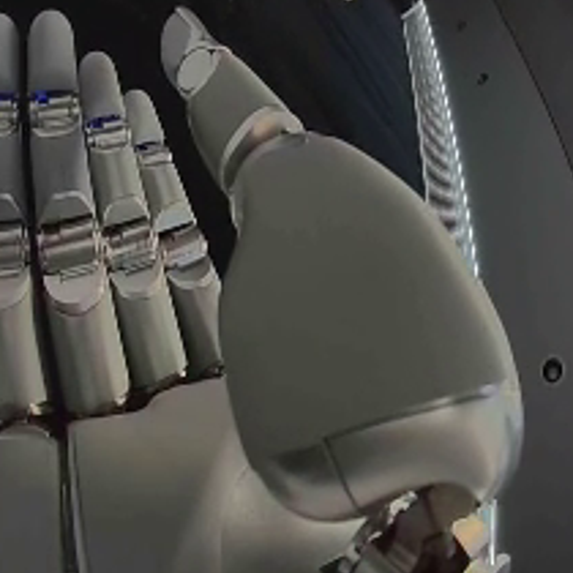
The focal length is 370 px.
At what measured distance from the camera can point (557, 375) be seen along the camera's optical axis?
1.222 metres

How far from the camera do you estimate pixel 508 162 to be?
1.629 m

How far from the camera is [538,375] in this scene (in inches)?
50.23

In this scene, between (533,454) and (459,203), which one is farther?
(459,203)

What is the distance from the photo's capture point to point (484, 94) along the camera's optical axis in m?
1.853

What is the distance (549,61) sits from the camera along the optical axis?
1.572m

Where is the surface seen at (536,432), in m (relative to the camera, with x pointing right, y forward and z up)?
(0.926, 1.222, -0.490)

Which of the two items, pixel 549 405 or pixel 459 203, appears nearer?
pixel 549 405

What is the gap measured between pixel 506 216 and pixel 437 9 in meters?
1.683

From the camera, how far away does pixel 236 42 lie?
103.6 centimetres

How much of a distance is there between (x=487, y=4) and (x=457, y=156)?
1092 millimetres

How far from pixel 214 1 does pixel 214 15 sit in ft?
0.162

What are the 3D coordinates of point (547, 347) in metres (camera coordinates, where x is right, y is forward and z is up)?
(1.015, 1.279, -0.250)

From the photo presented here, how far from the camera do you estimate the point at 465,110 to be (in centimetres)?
192.6

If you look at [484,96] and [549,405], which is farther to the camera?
[484,96]

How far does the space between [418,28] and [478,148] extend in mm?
1225

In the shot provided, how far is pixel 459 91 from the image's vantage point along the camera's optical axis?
78.73 inches

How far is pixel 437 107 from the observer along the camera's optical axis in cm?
208.9

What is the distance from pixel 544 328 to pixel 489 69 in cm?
131.6

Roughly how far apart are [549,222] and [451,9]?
1690mm

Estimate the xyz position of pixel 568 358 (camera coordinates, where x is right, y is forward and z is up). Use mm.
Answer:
(1071, 1210, -286)
